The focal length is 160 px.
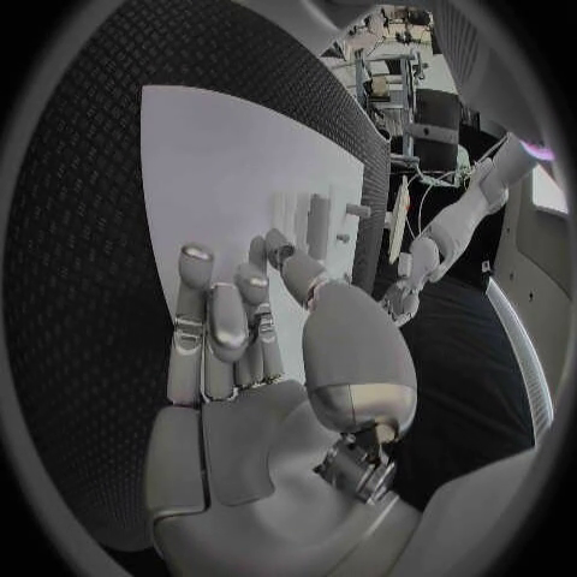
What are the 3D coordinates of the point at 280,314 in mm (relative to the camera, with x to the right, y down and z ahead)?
(-5, 28, 211)

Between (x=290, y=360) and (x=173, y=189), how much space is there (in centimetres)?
25.3

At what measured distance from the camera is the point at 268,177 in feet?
0.457

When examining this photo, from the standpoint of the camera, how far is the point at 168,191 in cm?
8.6

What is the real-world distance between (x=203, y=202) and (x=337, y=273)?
0.865 feet

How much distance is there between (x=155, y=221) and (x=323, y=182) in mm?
200

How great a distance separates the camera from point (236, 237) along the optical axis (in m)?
0.134

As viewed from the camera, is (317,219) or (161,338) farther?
(317,219)

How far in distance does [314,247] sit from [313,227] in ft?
0.059

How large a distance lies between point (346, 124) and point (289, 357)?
0.342 metres

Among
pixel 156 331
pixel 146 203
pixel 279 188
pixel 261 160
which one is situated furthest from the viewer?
pixel 279 188

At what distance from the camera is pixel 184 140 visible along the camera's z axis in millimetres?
81

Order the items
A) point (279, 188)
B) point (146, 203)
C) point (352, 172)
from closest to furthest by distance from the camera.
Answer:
point (146, 203)
point (279, 188)
point (352, 172)

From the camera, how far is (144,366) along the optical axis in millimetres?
100

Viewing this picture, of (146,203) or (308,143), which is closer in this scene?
(146,203)

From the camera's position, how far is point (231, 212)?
0.125 meters

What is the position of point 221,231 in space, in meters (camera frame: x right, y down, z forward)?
(-0.051, -0.037, 0.123)

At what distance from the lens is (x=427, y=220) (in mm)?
1337

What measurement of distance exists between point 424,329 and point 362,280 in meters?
1.440

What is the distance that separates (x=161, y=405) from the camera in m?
0.114

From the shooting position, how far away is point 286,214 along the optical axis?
0.551 feet

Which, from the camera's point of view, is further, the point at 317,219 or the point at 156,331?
the point at 317,219

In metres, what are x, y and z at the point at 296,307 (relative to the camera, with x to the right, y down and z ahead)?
(0.018, 0.022, 0.235)
